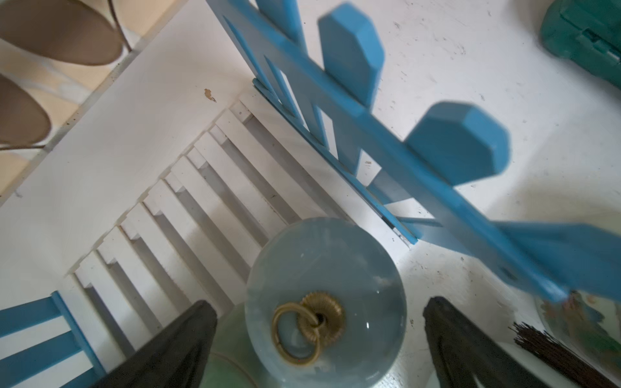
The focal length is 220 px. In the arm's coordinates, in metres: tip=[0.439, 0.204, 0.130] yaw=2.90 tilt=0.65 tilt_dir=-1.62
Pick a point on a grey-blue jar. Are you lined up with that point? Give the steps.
Grey-blue jar: pixel (329, 255)
Where the gripper would land, going straight down: (317, 313)
Gap right in the image: about 0.006 m
Gap up in the image: about 0.023 m
Image right, in the arm's axes = (cos(yaw), sin(yaw)) = (cos(2.90), sin(2.90)) = (-0.971, 0.239)
Image up, in the arm's axes = (-sin(yaw), cos(yaw)) = (-0.239, -0.971)
Move = gap right * image right + gap up * image up = 0.006 * (-0.971, 0.239) + 0.023 * (-0.239, -0.971) = (-0.011, -0.021) m
Goal = tip + move = (0.439, 0.204) + (-0.011, -0.021) = (0.428, 0.183) m
Distance to move = sqrt((-0.011)^2 + (-0.021)^2) = 0.024 m
Lined up (within 0.02 m)? 0.024 >= 0.02, so no
